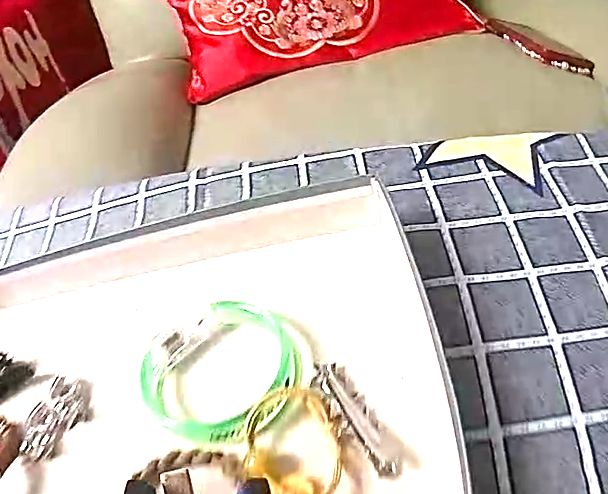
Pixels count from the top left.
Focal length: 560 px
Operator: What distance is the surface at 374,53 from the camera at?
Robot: 27.5 inches.
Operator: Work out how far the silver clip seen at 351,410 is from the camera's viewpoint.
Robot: 8.9 inches.
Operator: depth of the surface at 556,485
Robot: 7.7 inches.
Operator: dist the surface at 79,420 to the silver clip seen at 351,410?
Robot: 5.4 inches.
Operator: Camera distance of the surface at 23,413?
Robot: 10.4 inches.
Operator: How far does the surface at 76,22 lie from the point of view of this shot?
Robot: 45.1 inches.
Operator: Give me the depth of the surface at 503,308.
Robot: 10.4 inches.
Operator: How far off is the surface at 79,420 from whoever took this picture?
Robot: 10.0 inches.
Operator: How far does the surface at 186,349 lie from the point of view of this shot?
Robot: 10.6 inches.
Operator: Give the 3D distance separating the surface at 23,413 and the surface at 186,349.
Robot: 4.0 inches.
